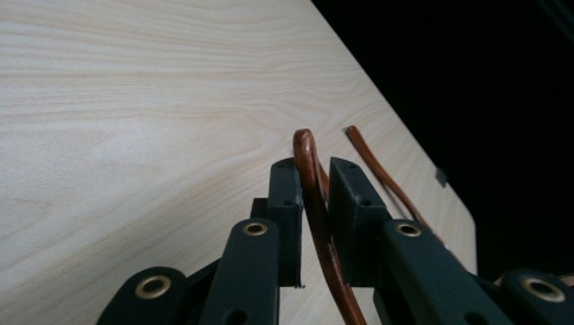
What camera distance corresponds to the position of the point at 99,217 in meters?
0.10

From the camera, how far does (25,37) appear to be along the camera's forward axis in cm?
12.0

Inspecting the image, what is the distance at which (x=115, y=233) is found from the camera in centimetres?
10.4

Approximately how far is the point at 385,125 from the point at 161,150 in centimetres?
32.0

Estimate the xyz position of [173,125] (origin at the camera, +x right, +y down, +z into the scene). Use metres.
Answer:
(-0.057, -0.019, 0.148)

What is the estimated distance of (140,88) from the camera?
146mm

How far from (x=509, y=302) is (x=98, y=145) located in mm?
136

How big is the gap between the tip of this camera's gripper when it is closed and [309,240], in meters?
0.07

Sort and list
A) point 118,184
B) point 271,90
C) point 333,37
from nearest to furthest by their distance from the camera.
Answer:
point 118,184 → point 271,90 → point 333,37

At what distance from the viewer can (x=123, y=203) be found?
11.1 cm

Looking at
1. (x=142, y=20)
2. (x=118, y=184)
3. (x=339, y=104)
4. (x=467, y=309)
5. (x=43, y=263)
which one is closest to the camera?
(x=467, y=309)

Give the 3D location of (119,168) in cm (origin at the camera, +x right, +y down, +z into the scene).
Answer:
(-6.7, 0.2, 11.8)

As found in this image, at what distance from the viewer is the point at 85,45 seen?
0.14 metres

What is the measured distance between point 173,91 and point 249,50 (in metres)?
0.10

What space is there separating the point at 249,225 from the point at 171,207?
0.219 feet

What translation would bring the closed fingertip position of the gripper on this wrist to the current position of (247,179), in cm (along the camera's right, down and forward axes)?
(-3.2, 0.2, 4.9)

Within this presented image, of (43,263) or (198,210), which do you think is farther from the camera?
(198,210)

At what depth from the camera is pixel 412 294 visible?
54mm

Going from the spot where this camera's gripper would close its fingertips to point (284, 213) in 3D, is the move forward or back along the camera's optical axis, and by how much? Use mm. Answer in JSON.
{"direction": "back", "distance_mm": 39}

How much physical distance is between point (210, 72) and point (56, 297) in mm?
147

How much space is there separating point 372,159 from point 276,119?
0.12 metres

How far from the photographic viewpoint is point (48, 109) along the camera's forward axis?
0.11m

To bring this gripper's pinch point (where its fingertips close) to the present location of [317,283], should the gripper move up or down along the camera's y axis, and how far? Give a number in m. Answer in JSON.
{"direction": "down", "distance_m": 0.057}

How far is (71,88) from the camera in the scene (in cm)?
12.2

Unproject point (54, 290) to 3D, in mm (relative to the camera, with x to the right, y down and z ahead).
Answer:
(-68, 37, 85)

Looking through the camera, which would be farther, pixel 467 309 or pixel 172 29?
pixel 172 29

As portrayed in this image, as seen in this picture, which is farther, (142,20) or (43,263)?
(142,20)
